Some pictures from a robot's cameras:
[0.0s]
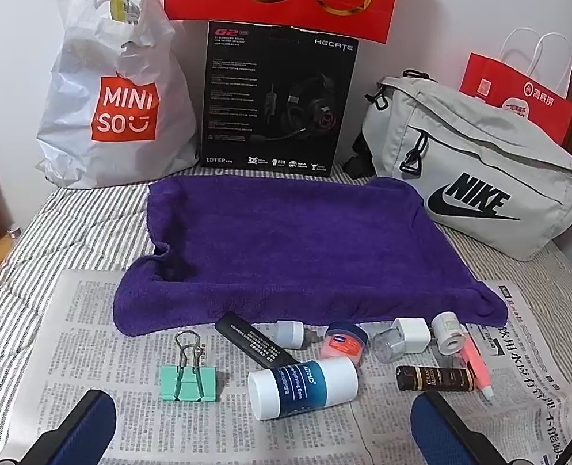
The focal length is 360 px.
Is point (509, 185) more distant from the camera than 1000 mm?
No.
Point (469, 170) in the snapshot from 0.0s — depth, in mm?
Around 460 mm.
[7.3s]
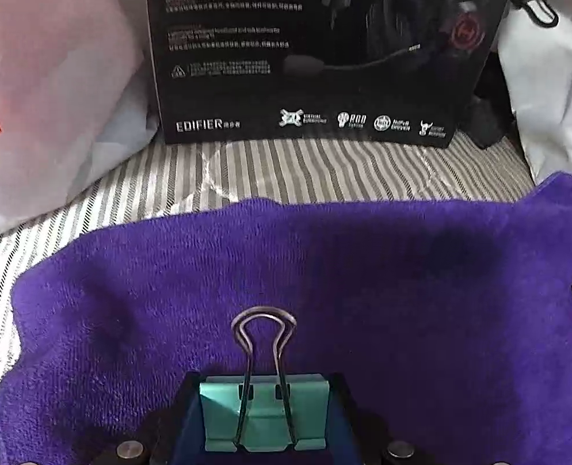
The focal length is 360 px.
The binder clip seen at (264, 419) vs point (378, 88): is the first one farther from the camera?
No.
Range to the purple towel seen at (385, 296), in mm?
Around 150 mm.
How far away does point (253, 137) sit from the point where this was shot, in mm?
Around 227 mm.
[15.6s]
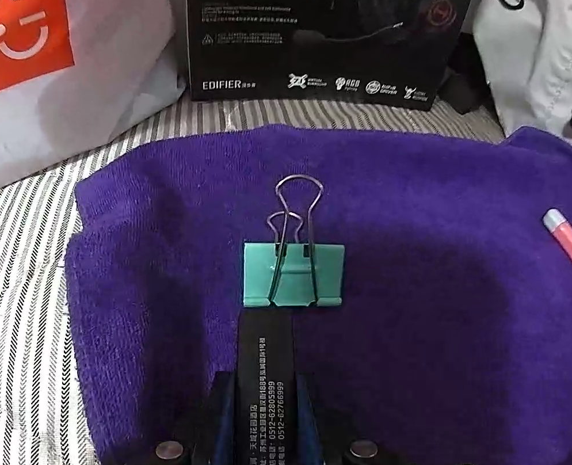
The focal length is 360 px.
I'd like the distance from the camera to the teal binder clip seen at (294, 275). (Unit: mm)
Around 144 mm.
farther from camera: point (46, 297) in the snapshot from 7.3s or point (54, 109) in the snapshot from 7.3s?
Point (54, 109) in the snapshot from 7.3s.
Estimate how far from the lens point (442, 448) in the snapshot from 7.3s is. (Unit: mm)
Around 111 mm.
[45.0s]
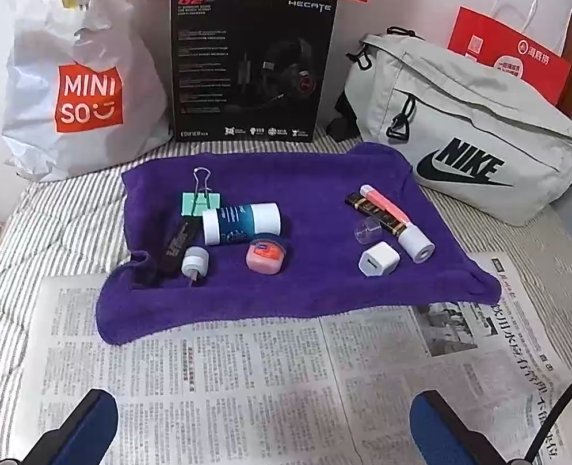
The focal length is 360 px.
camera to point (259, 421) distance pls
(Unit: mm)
Around 233 mm.
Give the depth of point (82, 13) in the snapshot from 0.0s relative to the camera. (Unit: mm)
Around 319 mm.
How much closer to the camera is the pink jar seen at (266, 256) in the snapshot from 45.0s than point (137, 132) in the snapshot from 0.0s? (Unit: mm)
92 mm.
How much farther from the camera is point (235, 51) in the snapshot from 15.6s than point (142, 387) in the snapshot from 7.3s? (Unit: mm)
127 mm.
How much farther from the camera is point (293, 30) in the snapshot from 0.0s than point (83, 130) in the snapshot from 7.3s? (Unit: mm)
280 mm.
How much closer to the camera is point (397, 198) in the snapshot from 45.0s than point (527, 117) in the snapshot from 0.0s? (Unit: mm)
75 mm.
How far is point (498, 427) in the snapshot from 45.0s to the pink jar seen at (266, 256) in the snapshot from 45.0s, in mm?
Around 270 mm.
